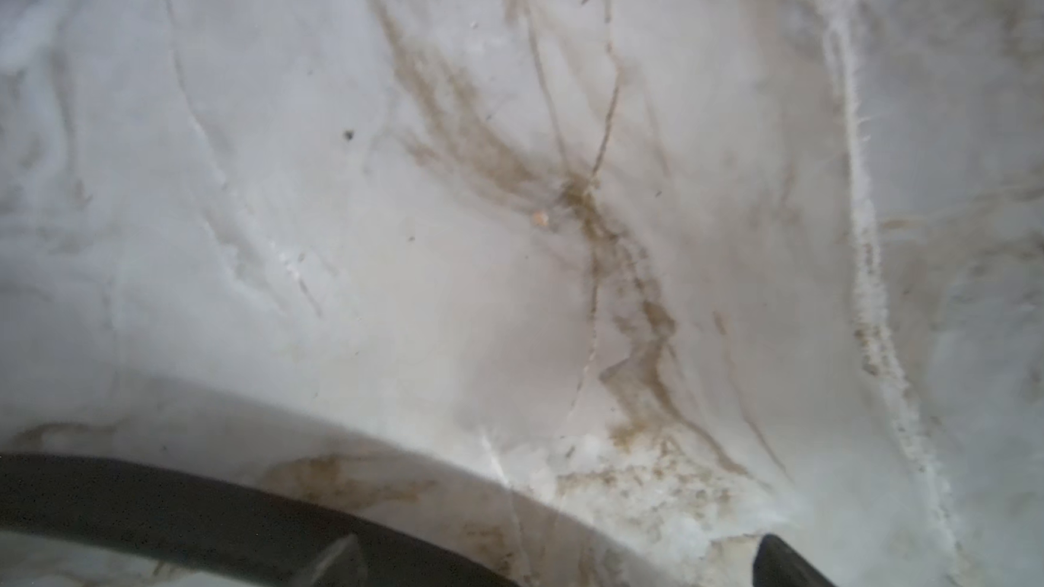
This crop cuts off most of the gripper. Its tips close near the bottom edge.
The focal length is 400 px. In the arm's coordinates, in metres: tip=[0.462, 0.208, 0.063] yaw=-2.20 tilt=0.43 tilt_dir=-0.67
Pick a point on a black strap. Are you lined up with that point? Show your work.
Black strap: at (182, 497)
Going straight down, the gripper lands at: (558, 489)
Error right in the picture ≈ -0.122 m
Error up in the picture ≈ -0.001 m
Picture right, in the arm's axes = (cos(yaw), sin(yaw)) = (cos(-2.20), sin(-2.20)) = (-0.589, -0.808)
Picture up, in the arm's axes = (-sin(yaw), cos(yaw)) = (0.808, -0.589)
Move = error right × picture right + error up × picture up = -0.122 × (-0.589, -0.808) + (-0.001) × (0.808, -0.589) = (0.071, 0.099) m
Target = tip + move = (0.462, 0.208) + (0.071, 0.099) = (0.533, 0.307) m
Length of the move = √(0.071² + 0.099²) = 0.122 m
Lined up (within 0.02 m)? 0.122 ≥ 0.02, so no
